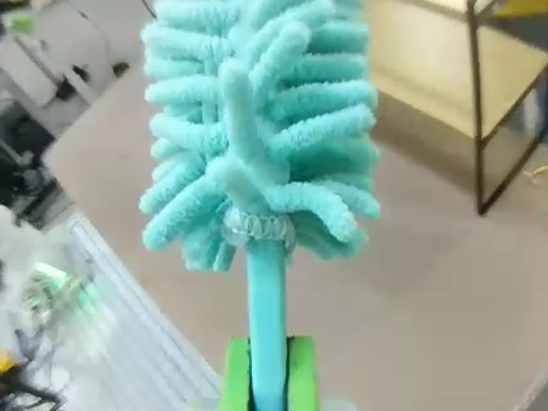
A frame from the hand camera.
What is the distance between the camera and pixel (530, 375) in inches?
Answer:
20.1 in
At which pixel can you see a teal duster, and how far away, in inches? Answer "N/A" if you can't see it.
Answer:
(258, 101), 4.3 in
